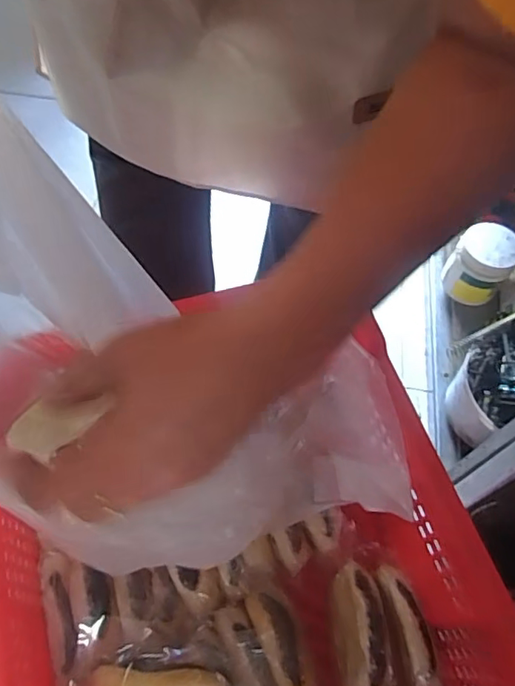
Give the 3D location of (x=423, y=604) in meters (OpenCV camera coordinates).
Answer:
(0.147, 0.233, 0.482)

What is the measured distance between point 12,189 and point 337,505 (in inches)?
15.63

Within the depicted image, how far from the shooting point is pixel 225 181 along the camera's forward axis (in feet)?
1.692

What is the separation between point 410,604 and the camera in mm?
489

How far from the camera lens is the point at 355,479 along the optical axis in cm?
50.4

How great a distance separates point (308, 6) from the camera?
40.8cm

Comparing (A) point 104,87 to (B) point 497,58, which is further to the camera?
(A) point 104,87

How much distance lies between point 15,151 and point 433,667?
0.498m

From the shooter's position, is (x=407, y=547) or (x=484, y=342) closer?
(x=407, y=547)

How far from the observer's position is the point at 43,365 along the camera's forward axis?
1.475ft

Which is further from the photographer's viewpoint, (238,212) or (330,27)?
(238,212)

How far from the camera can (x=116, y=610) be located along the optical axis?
463 mm

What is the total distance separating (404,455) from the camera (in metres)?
0.459

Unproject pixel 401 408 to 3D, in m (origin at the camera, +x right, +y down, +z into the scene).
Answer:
(0.122, 0.057, 0.461)

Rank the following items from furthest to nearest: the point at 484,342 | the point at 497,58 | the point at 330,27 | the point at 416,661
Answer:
1. the point at 484,342
2. the point at 416,661
3. the point at 330,27
4. the point at 497,58

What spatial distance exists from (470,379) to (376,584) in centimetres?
34.8

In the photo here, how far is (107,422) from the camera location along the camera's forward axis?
0.240 m

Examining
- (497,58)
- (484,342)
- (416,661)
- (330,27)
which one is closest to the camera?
(497,58)

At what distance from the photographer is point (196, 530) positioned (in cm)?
29.4

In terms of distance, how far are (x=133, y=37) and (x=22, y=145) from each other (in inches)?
10.87

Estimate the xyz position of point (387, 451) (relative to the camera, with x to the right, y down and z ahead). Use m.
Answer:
(0.117, 0.099, 0.488)

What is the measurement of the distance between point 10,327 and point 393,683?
439 mm

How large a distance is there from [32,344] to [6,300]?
0.044m
